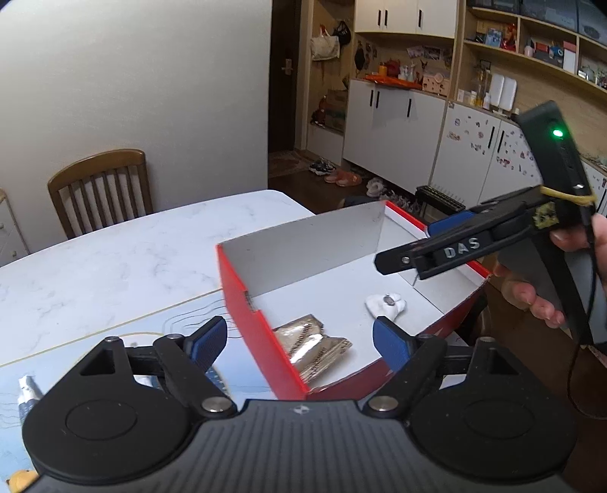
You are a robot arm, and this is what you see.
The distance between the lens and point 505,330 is 127cm.
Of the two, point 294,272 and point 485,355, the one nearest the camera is point 485,355.
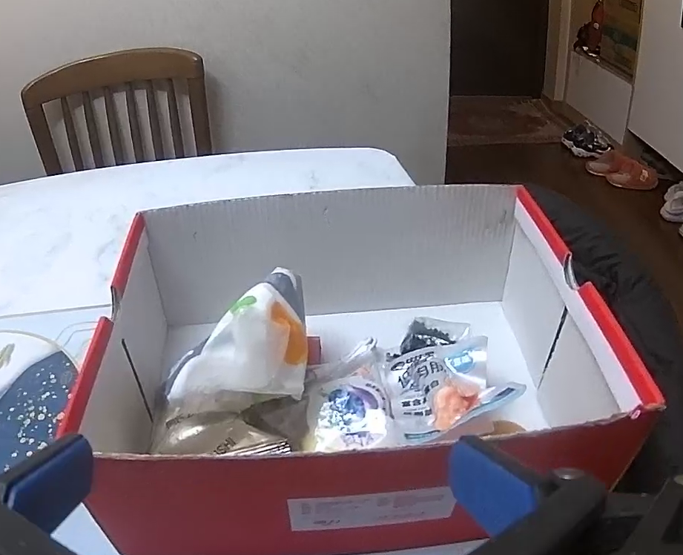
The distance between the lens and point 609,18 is 228cm.
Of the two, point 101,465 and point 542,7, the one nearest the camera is point 101,465.
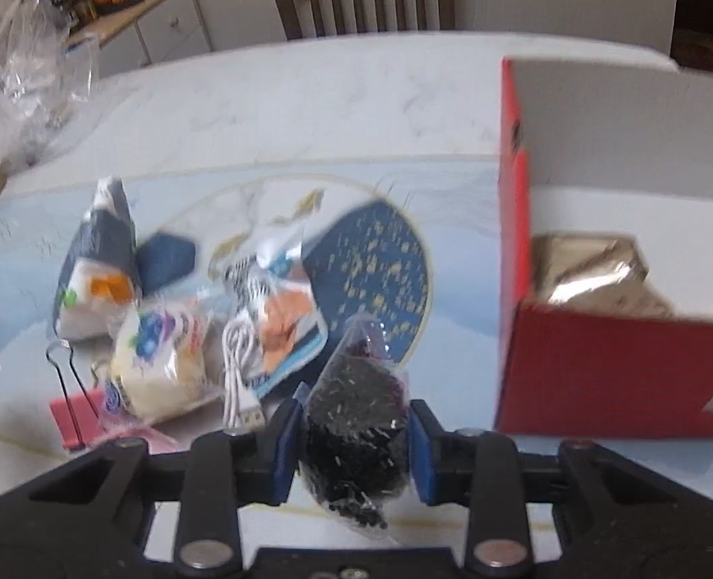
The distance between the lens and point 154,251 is 39cm.
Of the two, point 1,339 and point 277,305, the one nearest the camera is point 277,305.
